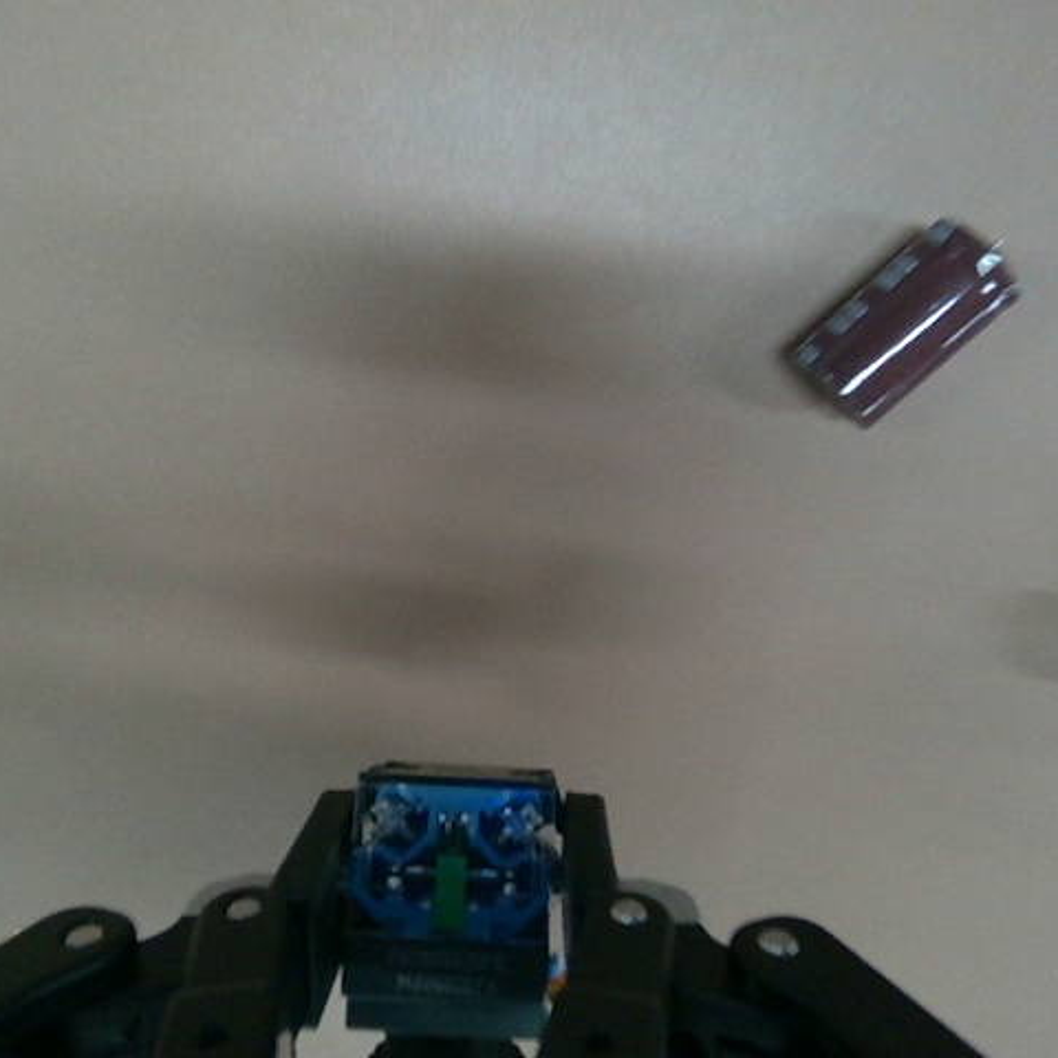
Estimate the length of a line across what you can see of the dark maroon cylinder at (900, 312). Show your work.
True size: about 2.9 cm
Opposite edges: (871, 279), (944, 361)
Apparent size = sqrt((944 - 871)^2 + (361 - 279)^2) = 110 px
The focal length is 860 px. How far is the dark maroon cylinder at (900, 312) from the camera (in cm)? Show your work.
Distance = focal length * true size / apparent size = 860 * 2.9 / 110 = 22.7 cm
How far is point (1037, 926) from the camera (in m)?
0.325
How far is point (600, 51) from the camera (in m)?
0.222
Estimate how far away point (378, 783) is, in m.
0.145
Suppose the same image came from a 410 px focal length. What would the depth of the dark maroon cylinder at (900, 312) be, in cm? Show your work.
Distance = focal length * true size / apparent size = 410 * 2.9 / 110 = 10.8 cm
